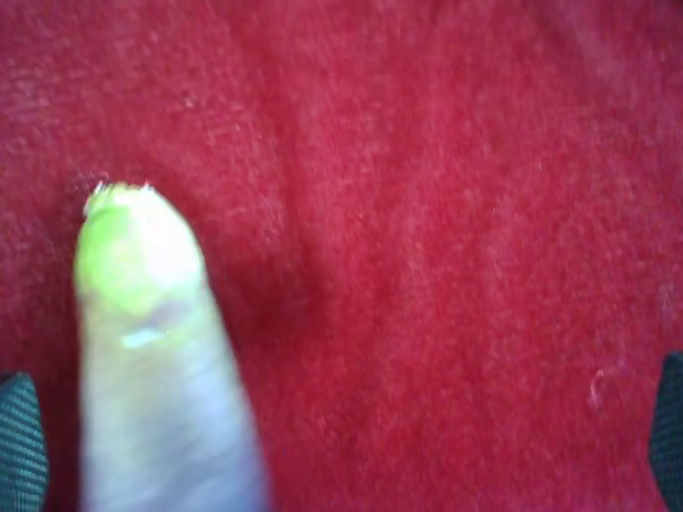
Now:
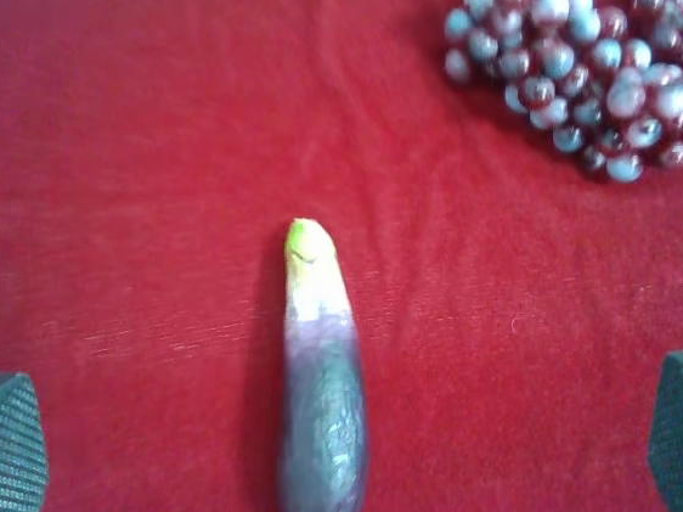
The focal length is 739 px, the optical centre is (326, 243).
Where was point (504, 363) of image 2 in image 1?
[573, 464]
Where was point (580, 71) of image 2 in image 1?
out of view
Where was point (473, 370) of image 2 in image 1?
[510, 487]
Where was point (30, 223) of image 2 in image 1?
out of view
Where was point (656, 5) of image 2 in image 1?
out of view
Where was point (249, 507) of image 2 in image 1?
out of view
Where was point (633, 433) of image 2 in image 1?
out of view
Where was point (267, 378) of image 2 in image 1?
out of view
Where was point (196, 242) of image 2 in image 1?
out of view
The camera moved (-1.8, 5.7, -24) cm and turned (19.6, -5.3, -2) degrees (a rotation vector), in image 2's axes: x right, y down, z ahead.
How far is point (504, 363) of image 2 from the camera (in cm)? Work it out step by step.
Same point in image 1: (573, 464)
Lens distortion: small
Corrected for the turn = (573, 464) rotated by (-19.6, 5.3, 2) degrees = (695, 815)
Parallax in y = 815 - 363 = 452 px
Pixels from centre = 815 - 243 = 572 px
Depth = (focal length × move down - pixels from centre × move ahead) / parallax = (739 × 5.7 - 572 × (-24)) / 452 = (4212.3 - (-13728)) / 452 = 17940.3 / 452 = 39.7 cm
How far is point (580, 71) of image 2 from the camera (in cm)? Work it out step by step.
Same point in image 1: out of view, so can't triangulate
Depth ≈ 39.1 cm
